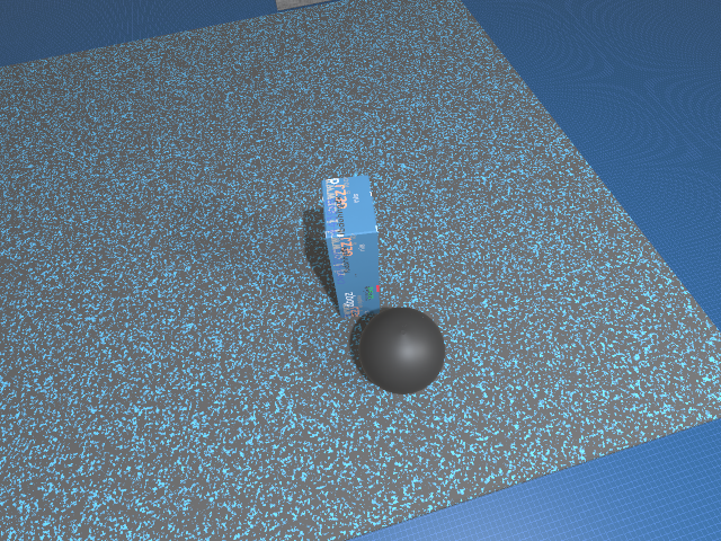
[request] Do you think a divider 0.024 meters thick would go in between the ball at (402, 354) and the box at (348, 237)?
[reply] no
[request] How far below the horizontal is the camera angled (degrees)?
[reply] 58
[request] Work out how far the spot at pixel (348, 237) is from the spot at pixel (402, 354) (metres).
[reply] 0.077
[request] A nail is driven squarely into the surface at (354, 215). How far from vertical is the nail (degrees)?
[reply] 0
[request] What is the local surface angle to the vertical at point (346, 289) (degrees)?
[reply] 0
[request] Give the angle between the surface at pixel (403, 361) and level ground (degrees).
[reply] 36
